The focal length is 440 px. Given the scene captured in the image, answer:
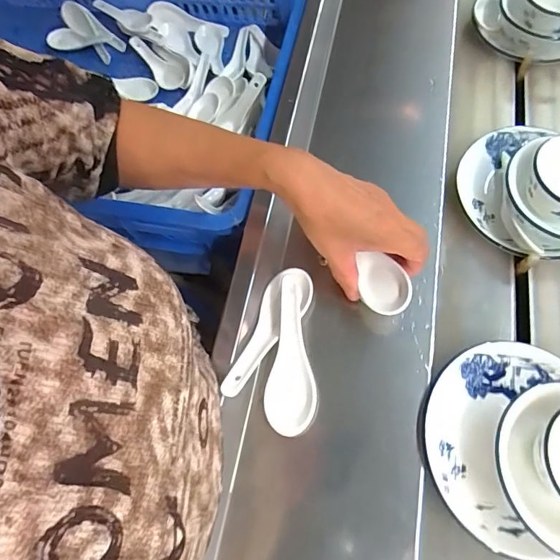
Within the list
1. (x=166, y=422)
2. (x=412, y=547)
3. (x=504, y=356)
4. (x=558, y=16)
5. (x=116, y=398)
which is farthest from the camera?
(x=558, y=16)

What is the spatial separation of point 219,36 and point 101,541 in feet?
2.26

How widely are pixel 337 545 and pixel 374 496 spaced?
43 millimetres

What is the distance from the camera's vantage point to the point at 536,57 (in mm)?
476

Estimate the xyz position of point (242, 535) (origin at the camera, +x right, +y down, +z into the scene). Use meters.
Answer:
(-0.030, 0.217, 0.397)

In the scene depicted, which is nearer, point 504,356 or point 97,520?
point 97,520

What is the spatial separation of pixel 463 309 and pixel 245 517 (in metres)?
0.27

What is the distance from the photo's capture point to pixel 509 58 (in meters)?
0.49

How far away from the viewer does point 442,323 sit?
0.41 metres

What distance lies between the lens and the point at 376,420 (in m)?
0.37

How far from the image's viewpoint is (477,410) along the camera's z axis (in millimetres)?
371

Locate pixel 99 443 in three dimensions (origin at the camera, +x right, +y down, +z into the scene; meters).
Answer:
(-0.078, 0.071, 0.205)

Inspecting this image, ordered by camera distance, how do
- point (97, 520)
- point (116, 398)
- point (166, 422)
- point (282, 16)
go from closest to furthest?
point (97, 520)
point (116, 398)
point (166, 422)
point (282, 16)

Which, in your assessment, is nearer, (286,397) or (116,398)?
(116,398)

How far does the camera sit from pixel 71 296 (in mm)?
208

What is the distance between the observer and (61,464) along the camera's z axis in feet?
0.62

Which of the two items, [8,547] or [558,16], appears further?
[558,16]

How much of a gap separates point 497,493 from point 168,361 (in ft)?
0.93

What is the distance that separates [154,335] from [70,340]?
45mm

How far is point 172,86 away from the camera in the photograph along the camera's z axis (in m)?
0.64

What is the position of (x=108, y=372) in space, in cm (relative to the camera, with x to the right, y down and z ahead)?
(-7.7, 4.1, 21.1)

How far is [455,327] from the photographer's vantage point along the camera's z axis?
40.6cm

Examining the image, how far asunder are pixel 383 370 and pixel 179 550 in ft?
0.72
